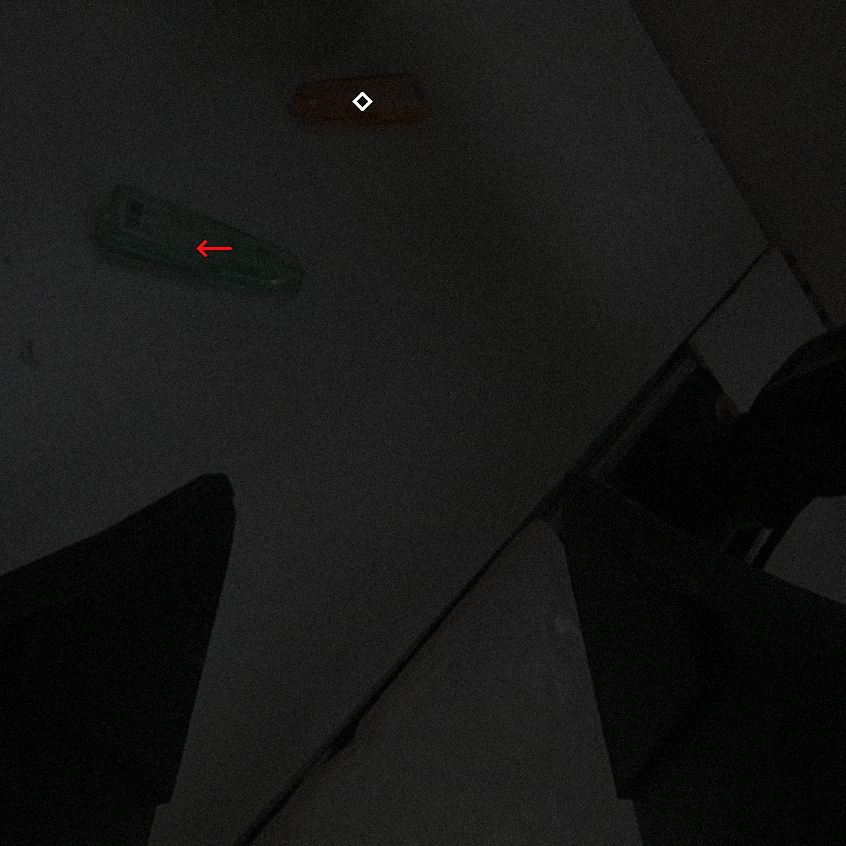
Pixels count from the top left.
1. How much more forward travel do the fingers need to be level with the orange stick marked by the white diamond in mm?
272 millimetres
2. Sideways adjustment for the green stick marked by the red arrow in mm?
Left 83 millimetres
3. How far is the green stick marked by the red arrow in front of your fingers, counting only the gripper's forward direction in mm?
152 millimetres
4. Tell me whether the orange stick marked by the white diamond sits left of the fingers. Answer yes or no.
Yes
